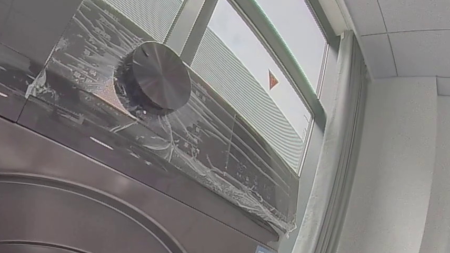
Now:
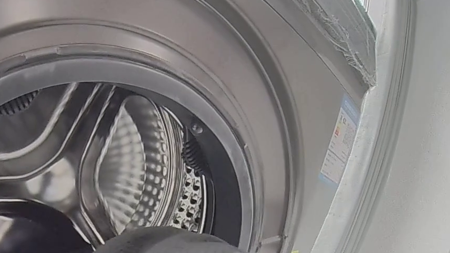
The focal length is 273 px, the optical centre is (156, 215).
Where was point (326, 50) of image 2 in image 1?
[238, 216]
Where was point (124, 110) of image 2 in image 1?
hidden
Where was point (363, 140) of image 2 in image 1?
[310, 221]
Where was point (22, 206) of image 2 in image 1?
out of view
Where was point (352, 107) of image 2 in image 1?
[267, 251]
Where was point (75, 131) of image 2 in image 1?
hidden
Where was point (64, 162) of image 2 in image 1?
out of view
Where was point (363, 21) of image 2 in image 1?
[287, 168]
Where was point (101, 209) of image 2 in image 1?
out of view
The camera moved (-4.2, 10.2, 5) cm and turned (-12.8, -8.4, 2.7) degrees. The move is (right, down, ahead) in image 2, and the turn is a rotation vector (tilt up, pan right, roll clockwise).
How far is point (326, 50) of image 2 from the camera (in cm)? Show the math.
In image 1: (238, 216)
Lens distortion: too large to triangulate
Depth ≈ 22.9 cm
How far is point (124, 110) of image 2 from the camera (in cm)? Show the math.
In image 1: hidden, so can't triangulate
Depth ≈ 47.4 cm
